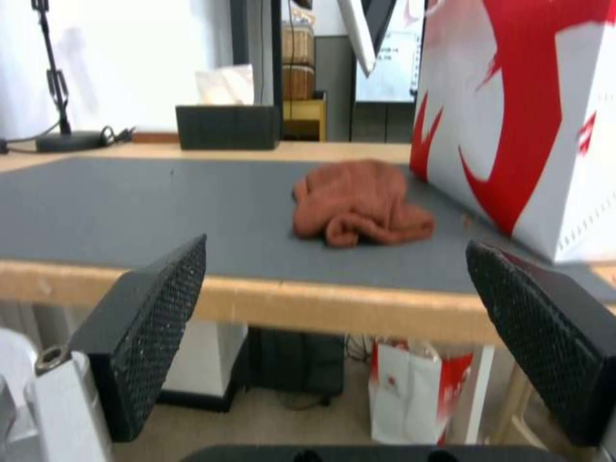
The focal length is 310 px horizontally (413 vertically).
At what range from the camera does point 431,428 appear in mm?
1011

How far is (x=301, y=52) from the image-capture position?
226.0cm

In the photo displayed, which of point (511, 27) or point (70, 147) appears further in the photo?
point (70, 147)

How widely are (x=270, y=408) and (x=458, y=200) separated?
97.3cm

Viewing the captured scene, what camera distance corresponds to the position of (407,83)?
2.23 meters

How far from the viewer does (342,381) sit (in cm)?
118.6

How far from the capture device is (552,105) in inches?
11.00

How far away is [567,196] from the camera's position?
0.28 metres

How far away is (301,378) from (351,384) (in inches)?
8.06

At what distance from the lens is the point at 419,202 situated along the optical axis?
0.44m

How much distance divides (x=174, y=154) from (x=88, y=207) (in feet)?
1.05

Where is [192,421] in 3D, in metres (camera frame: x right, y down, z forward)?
(-0.424, 0.519, 1.142)

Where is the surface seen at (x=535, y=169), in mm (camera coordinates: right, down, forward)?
(219, -46, 302)

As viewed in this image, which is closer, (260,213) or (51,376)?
(51,376)

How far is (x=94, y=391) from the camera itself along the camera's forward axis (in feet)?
0.22

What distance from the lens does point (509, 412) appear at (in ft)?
3.33

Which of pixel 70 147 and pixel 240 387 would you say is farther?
pixel 240 387

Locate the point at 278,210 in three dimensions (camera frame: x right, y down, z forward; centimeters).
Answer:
(-3.9, -2.1, 40.3)

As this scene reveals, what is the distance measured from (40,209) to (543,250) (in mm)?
590

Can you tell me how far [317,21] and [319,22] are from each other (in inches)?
0.67

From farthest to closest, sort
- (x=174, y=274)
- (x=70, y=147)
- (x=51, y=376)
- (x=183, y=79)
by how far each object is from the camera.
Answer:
(x=183, y=79) → (x=70, y=147) → (x=174, y=274) → (x=51, y=376)

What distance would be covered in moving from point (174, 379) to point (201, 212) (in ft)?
3.21

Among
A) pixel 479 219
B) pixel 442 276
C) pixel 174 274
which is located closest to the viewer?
pixel 174 274
